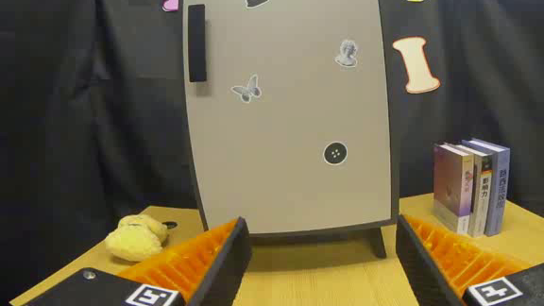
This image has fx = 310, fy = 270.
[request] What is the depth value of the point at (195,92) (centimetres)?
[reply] 52.0 cm
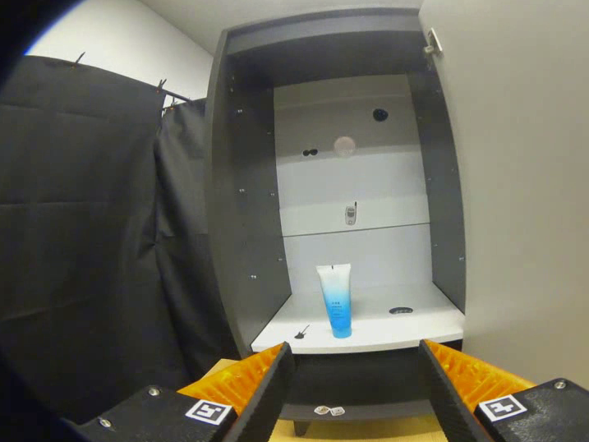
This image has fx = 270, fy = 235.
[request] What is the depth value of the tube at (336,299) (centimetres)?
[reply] 38.7 cm
